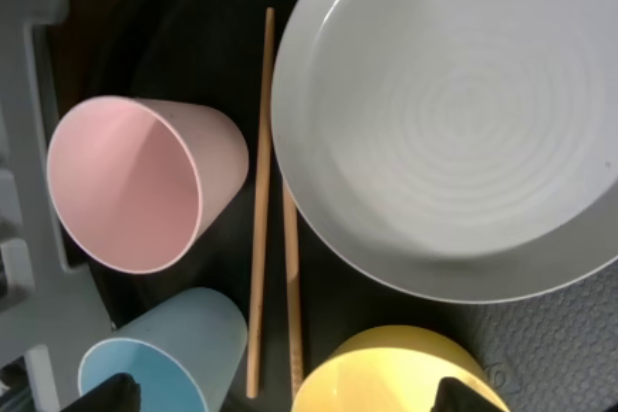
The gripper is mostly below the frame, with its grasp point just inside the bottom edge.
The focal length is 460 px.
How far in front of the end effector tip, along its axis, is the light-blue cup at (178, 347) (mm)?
~112 millimetres

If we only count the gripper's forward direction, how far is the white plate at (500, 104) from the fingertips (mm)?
~151 millimetres

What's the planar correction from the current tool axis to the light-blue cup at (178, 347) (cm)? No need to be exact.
5 centimetres left; 8 centimetres down

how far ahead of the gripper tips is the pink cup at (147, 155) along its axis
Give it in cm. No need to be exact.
~18 centimetres

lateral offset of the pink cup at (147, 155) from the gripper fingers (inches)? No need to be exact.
3 inches left

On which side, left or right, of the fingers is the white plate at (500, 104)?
right

